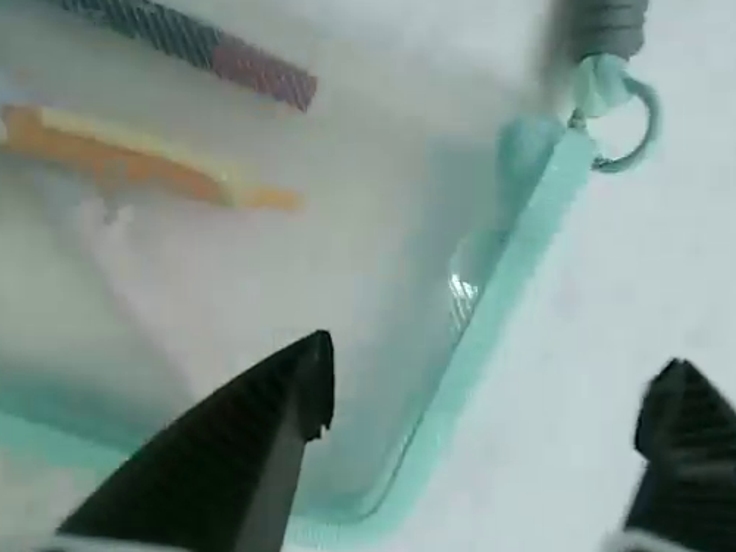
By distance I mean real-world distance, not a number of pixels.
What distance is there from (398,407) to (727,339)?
9.5 centimetres

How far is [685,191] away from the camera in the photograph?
17.9 centimetres

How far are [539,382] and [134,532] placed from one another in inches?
4.92

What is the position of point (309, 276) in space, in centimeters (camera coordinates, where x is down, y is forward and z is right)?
(0.0, 17.1, -1.5)

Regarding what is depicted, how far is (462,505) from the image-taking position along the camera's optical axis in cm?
18.5

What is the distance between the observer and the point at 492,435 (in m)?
0.18

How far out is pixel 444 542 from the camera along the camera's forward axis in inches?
7.34

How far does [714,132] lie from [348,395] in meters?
0.12

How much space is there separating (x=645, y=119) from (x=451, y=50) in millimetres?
55

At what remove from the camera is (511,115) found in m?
0.17

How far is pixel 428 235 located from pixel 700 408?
8.3 centimetres

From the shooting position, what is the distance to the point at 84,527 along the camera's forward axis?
0.08 metres

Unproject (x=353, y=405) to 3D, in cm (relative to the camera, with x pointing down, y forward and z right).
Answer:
(3.5, 17.7, -0.4)

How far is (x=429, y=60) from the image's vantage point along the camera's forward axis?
0.17 metres

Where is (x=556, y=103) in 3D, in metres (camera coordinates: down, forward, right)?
(-0.045, 0.172, 0.049)

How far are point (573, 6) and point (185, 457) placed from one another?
14.3cm

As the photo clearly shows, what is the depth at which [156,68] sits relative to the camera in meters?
0.16

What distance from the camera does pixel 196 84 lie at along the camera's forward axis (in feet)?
0.53
